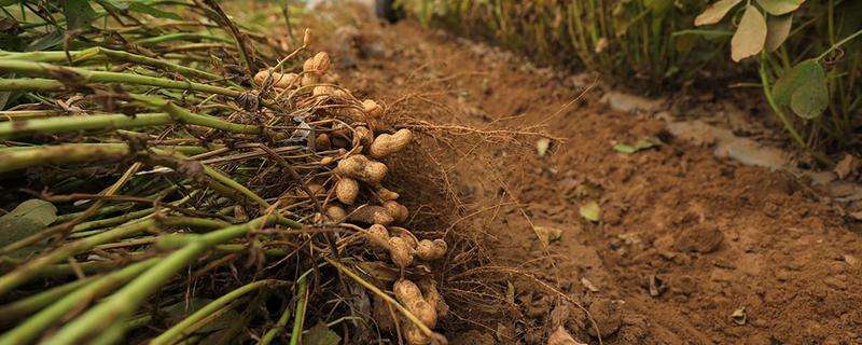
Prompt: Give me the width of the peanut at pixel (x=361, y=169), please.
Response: 1.6 cm

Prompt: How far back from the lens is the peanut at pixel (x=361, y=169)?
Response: 48.7 cm

